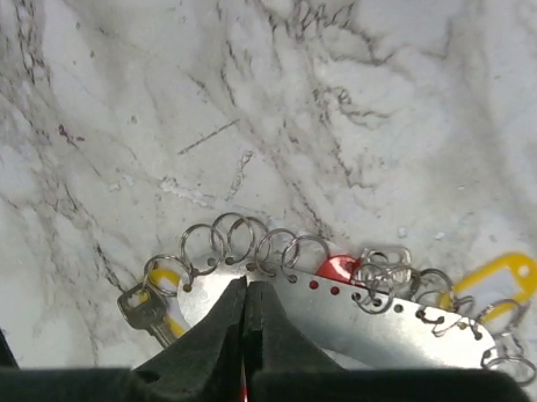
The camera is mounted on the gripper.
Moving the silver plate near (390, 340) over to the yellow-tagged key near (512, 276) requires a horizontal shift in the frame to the right.
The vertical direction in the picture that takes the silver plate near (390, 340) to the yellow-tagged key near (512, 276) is up.
